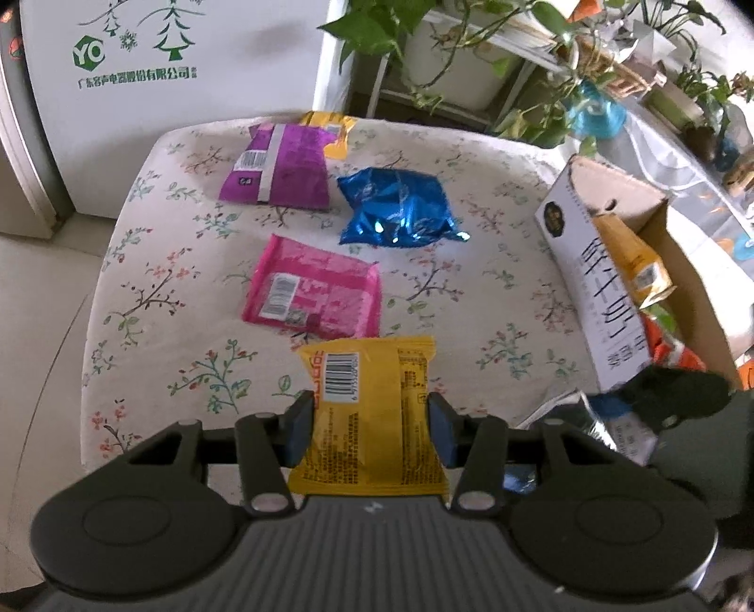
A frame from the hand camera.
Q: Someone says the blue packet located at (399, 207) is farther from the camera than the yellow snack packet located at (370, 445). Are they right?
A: yes
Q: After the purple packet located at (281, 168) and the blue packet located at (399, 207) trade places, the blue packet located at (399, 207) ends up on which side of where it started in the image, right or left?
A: left
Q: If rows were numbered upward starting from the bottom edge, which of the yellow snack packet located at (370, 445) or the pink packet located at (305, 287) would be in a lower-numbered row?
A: the yellow snack packet
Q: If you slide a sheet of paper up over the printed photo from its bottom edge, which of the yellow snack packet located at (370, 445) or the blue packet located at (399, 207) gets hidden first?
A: the yellow snack packet
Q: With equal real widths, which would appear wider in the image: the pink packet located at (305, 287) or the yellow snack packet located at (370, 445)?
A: the yellow snack packet
